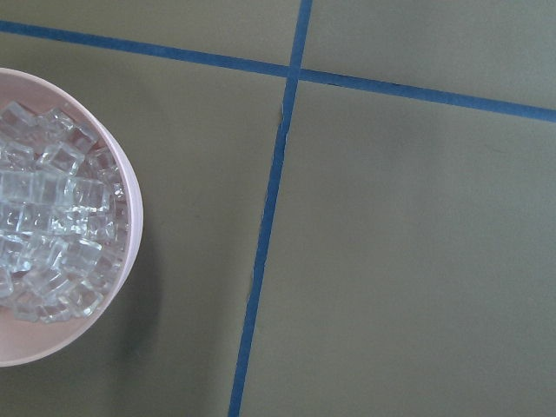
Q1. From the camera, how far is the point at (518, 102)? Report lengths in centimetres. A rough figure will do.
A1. 35

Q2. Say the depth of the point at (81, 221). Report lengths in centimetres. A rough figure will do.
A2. 31

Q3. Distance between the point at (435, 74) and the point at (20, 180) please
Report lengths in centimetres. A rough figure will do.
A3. 35

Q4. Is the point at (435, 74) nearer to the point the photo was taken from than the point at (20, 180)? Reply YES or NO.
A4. NO

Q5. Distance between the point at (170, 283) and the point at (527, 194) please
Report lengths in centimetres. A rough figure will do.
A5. 32

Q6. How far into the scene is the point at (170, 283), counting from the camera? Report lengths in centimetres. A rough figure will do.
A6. 36

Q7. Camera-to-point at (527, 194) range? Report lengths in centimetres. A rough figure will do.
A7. 35

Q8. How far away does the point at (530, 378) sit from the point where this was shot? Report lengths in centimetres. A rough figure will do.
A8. 35

